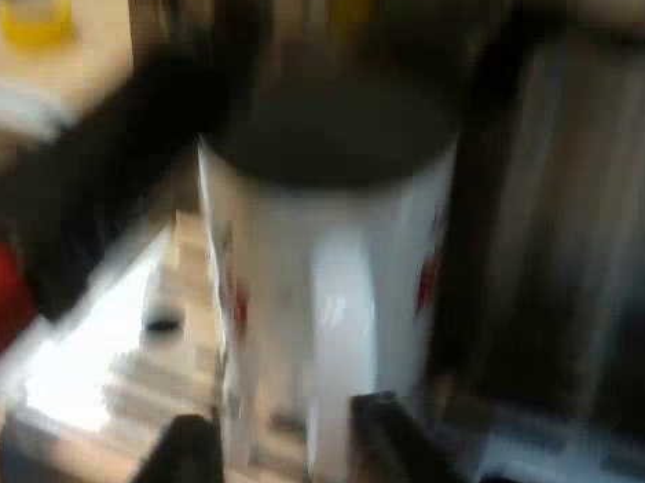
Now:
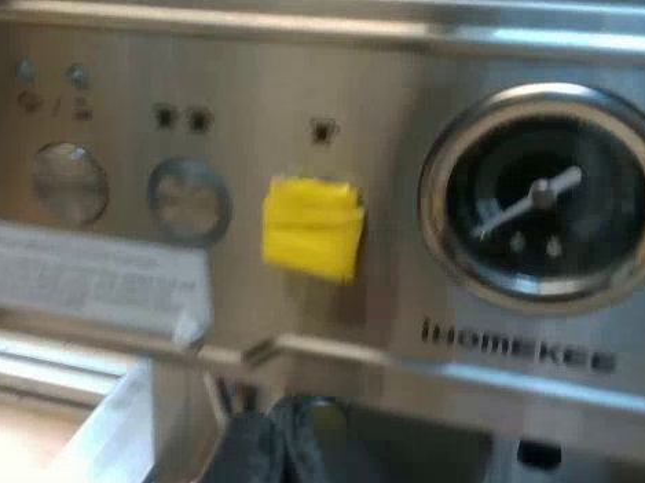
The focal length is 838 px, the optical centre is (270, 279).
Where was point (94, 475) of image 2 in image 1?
hidden
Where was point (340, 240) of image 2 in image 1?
out of view
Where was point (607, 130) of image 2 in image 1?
out of view
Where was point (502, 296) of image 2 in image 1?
out of view
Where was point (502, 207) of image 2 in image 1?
out of view
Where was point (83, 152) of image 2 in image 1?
out of view
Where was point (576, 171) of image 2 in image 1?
out of view
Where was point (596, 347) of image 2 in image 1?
out of view
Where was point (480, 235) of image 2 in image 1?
out of view
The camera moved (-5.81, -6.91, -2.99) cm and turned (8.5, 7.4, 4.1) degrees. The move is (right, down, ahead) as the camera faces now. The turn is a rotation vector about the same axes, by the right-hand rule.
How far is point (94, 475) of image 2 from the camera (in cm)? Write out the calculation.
Match in image 1: hidden, so can't triangulate
Depth ≈ 42.7 cm
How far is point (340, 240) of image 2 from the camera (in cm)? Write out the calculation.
Match in image 1: out of view, so can't triangulate
Depth ≈ 17.7 cm
